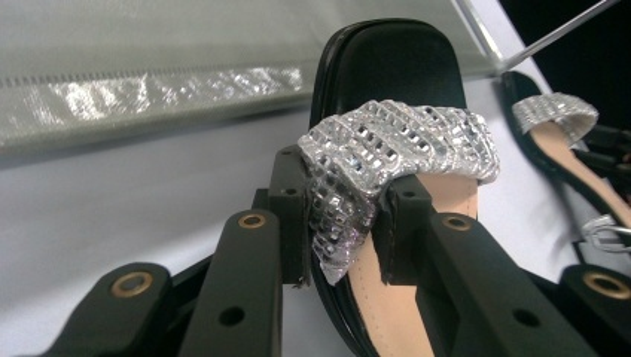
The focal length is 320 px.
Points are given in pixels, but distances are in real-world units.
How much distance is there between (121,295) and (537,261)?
0.32 m

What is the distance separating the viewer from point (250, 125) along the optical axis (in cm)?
16.7

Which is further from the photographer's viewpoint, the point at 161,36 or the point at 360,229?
the point at 161,36

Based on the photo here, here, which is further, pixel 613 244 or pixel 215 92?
pixel 613 244

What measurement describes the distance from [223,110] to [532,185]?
31.1 cm

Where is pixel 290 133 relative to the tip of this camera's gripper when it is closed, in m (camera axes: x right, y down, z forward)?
(-0.024, -0.027, 0.068)

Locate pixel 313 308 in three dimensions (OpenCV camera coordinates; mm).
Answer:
(-1, 62, 153)

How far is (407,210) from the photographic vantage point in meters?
0.08

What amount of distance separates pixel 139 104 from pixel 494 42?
42.2cm

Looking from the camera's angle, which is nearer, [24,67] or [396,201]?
[396,201]

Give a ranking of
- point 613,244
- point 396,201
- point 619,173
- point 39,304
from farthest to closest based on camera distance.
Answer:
point 619,173 > point 613,244 > point 39,304 > point 396,201

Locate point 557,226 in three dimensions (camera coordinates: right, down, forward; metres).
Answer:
(0.242, 0.048, 0.321)

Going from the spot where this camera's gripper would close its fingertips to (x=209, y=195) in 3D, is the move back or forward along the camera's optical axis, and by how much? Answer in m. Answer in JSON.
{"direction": "forward", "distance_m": 0.032}

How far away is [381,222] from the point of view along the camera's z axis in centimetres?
8.8

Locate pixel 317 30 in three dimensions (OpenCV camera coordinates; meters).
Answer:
(0.001, -0.101, 0.219)

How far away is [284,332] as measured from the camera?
14.2 cm

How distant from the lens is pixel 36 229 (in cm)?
10.8

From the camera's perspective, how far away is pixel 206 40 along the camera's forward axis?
16.8 cm

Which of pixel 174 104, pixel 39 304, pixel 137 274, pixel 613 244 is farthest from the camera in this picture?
pixel 613 244

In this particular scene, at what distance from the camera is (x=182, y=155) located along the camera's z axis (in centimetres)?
14.3

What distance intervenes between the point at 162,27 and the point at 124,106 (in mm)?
50

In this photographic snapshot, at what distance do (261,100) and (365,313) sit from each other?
0.12 meters

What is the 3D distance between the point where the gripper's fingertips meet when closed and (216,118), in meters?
0.08

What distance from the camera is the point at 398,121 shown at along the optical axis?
0.10m

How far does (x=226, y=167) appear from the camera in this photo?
153 millimetres

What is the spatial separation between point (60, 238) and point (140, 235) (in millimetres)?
25

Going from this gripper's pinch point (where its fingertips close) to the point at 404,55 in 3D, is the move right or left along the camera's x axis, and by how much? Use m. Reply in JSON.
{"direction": "right", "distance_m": 0.033}
